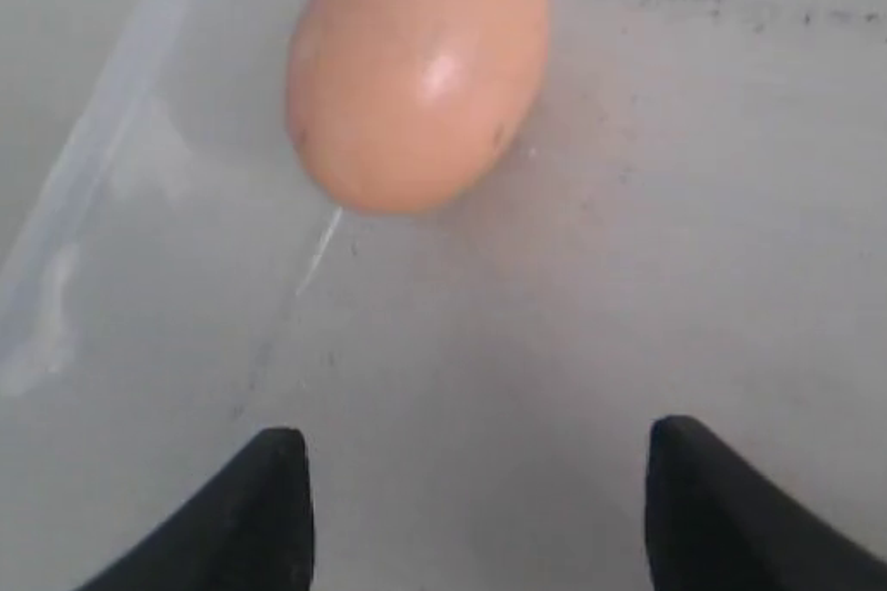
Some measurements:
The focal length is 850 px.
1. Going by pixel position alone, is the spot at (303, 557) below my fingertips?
Yes.
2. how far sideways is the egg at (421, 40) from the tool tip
0.8cm to the left or so.
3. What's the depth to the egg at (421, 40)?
The egg at (421, 40) sits about 12.8cm away.
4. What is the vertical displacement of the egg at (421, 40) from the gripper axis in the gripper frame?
The egg at (421, 40) is 5.9cm up.
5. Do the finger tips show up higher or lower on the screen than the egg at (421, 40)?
In the photo, the finger tips appear lower than the egg at (421, 40).
